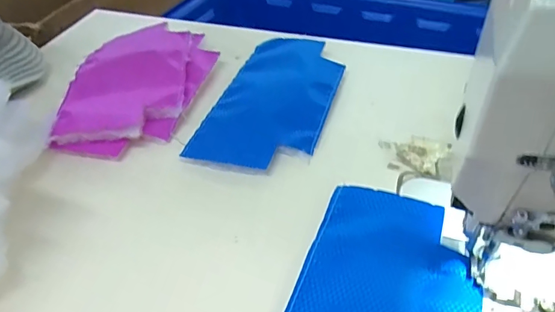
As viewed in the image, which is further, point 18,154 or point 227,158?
point 227,158

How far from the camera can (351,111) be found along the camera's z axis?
464 mm

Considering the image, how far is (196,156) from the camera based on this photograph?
41.9 centimetres

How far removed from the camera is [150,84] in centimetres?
47.4

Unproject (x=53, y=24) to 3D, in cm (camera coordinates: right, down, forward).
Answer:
(-39.6, -23.2, 76.7)

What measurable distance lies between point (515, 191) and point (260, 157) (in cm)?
23.4

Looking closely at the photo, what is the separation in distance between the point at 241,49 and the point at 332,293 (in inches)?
14.62

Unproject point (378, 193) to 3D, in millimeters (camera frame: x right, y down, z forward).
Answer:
(86, 32, 367)

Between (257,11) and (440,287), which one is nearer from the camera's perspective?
(440,287)

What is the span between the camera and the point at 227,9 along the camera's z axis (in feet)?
3.579

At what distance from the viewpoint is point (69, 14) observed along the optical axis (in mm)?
790

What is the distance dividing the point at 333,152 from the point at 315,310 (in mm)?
168

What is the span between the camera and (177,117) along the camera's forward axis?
0.452 metres

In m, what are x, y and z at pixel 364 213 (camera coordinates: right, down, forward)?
(0.071, 0.047, 0.353)

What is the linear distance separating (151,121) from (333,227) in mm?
220

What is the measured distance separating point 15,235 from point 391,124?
35.3 cm

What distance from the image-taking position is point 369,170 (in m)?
0.403

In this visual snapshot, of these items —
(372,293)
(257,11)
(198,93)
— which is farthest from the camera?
(257,11)

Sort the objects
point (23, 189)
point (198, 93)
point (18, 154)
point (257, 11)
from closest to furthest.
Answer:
1. point (18, 154)
2. point (23, 189)
3. point (198, 93)
4. point (257, 11)

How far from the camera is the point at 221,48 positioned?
0.561 metres

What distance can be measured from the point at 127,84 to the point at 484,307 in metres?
0.399

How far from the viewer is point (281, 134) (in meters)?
0.429

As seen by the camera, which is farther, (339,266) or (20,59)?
(20,59)
